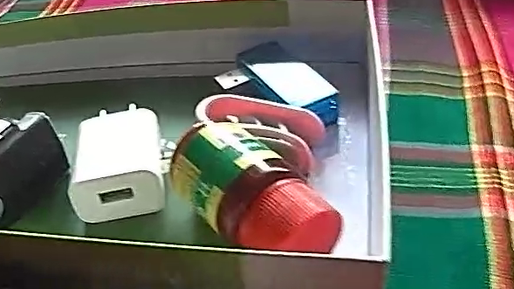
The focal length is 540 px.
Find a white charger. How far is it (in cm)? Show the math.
Pixel: (116, 174)
Opposite edges: (72, 166), (160, 160)
Span in the image = √((160 - 72)² + (166 - 160)²) = 88 px
Real span ≈ 3.2 cm
Depth = focal length × real span / span in the image = 540 × 3.2 / 88 = 19.6 cm
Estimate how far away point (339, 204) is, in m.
0.19
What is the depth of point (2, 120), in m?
0.24
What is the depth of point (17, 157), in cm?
19.6
